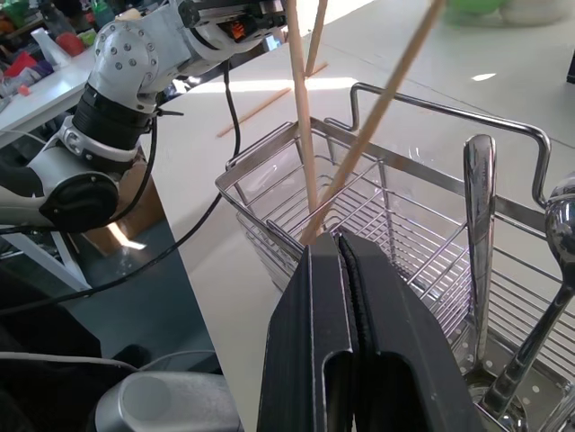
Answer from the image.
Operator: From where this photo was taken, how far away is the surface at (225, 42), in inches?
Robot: About 10.3 inches.
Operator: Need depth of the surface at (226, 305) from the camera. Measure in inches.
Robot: About 13.2 inches.
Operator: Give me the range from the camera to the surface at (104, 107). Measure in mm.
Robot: About 288 millimetres.
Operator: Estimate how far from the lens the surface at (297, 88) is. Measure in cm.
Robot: About 23.2 centimetres.
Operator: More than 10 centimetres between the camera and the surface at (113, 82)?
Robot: Yes.
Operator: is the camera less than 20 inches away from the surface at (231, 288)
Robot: Yes.
